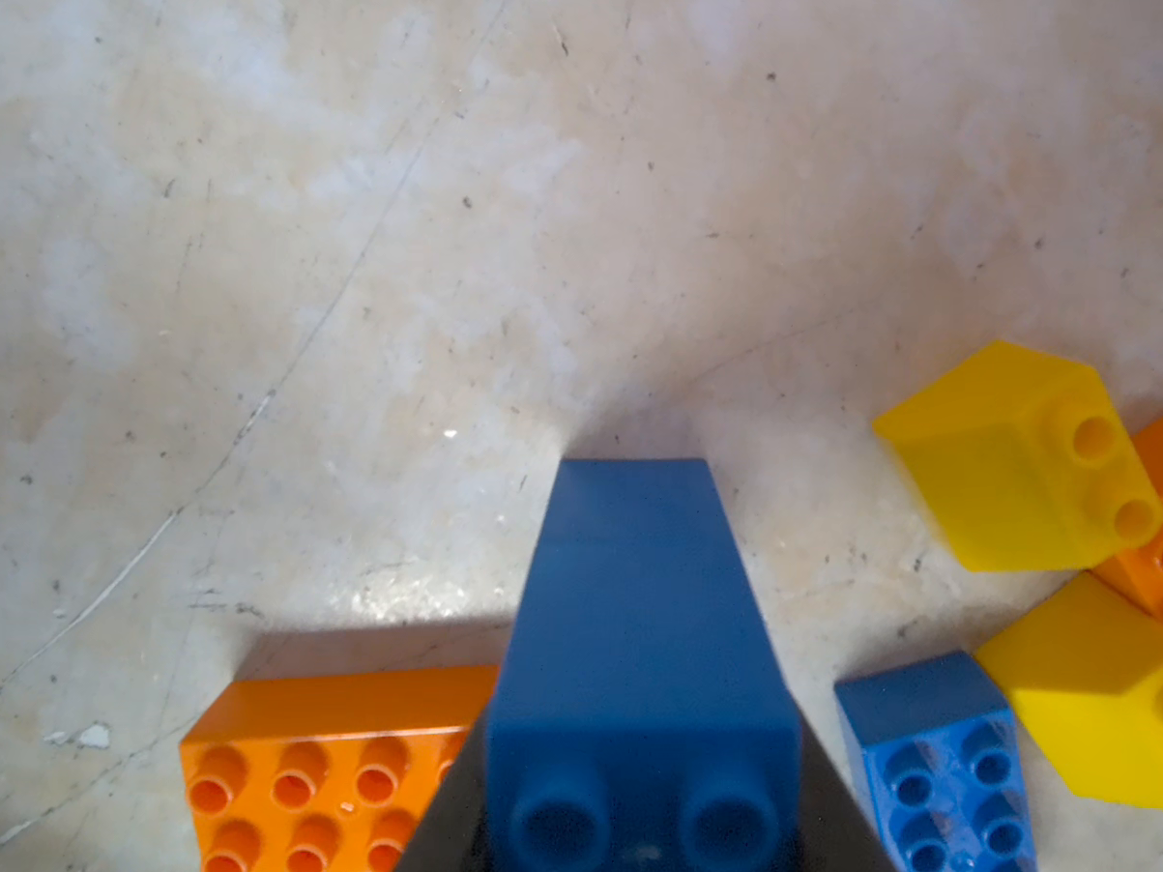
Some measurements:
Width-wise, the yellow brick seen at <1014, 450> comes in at 1.5 inches.
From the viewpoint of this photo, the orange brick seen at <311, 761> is 5.2 inches away.
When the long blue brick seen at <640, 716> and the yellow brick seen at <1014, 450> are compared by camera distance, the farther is the yellow brick.
